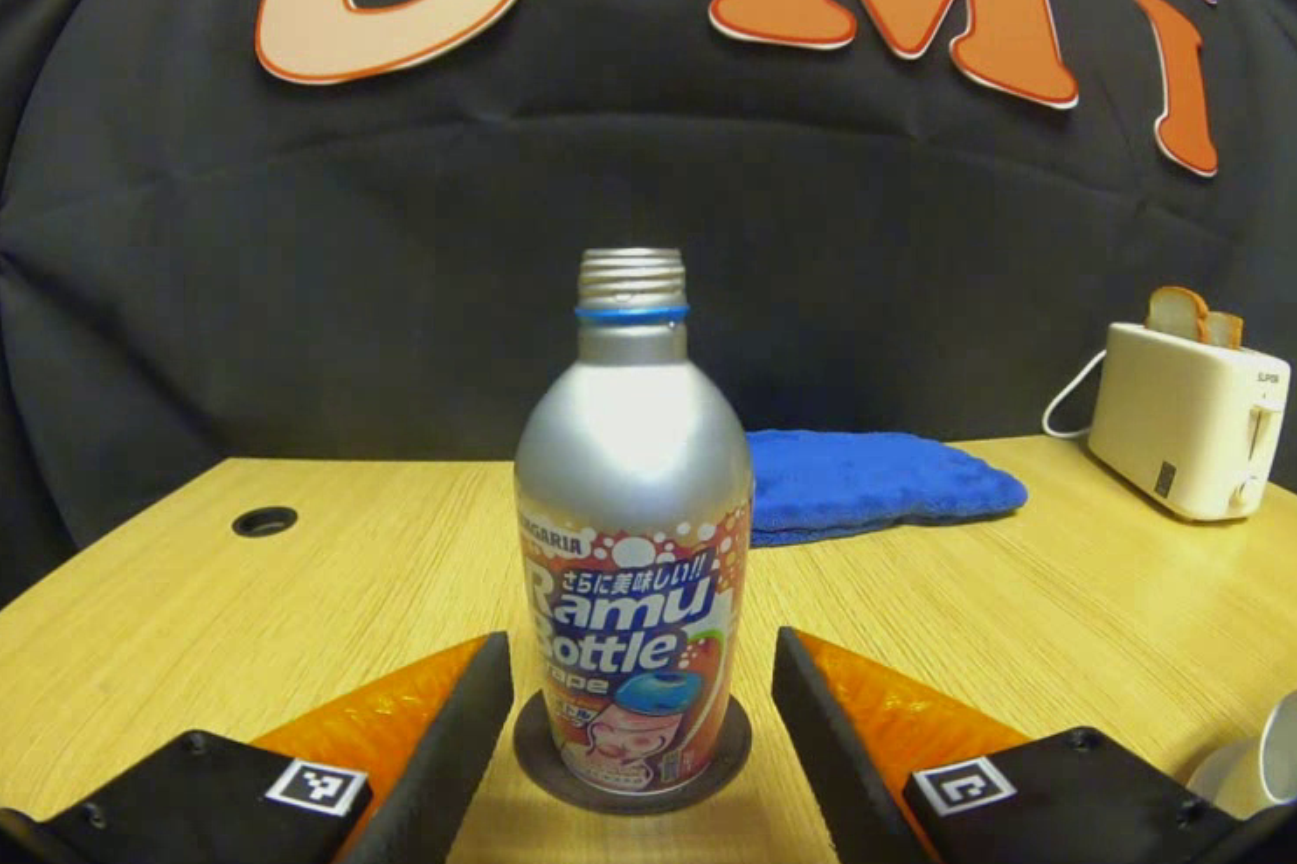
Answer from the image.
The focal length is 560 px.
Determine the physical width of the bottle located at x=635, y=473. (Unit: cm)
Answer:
about 5.0 centimetres
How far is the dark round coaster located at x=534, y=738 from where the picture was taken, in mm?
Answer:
about 166 millimetres
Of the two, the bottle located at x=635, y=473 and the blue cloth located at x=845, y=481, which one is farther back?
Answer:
the blue cloth
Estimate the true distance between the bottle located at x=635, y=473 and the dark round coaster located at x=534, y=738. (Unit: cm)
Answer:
about 13.7 centimetres
